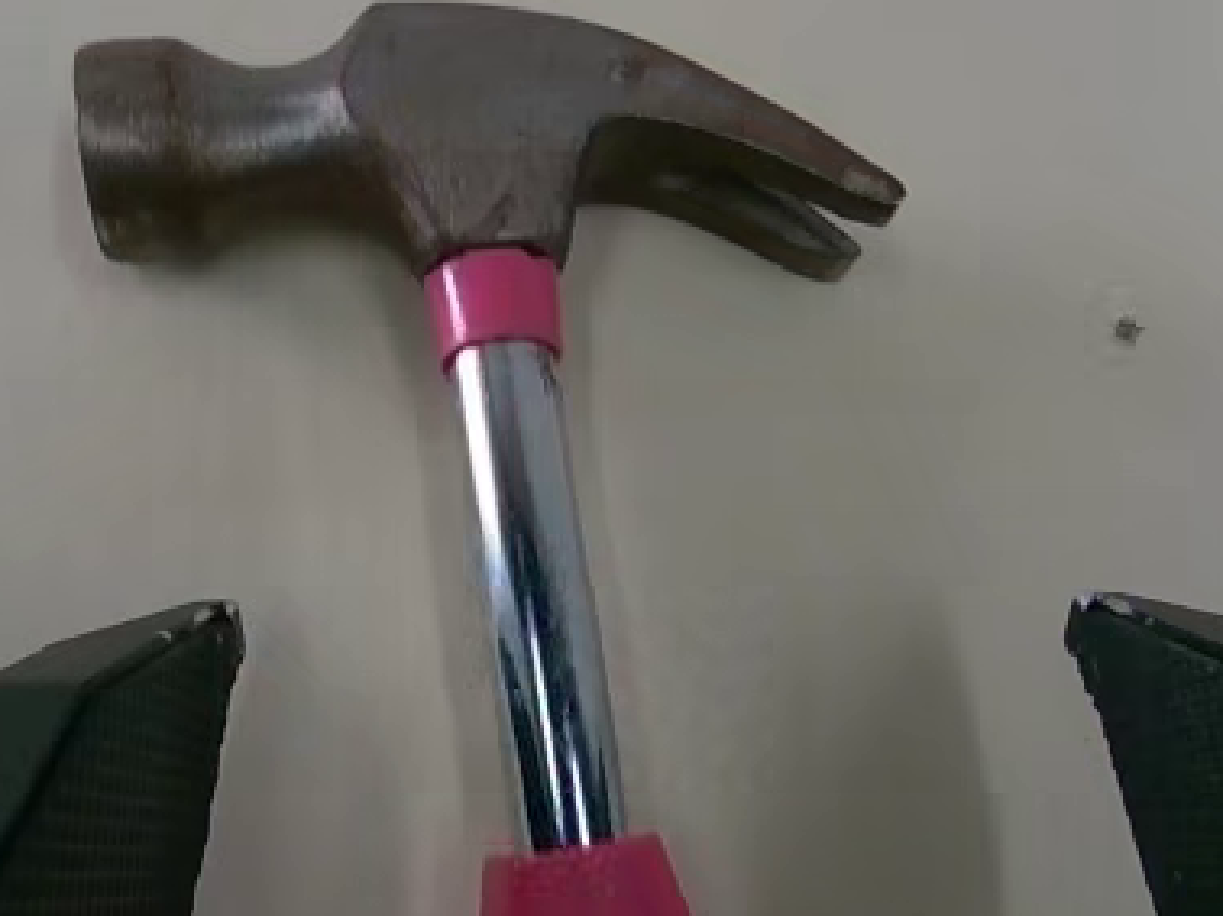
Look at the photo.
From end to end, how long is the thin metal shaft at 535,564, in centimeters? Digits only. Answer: 4.5
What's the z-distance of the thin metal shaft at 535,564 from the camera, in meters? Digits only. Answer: 0.112
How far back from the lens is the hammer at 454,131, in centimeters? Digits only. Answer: 11.7
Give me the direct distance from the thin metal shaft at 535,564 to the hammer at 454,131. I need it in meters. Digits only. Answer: 0.041
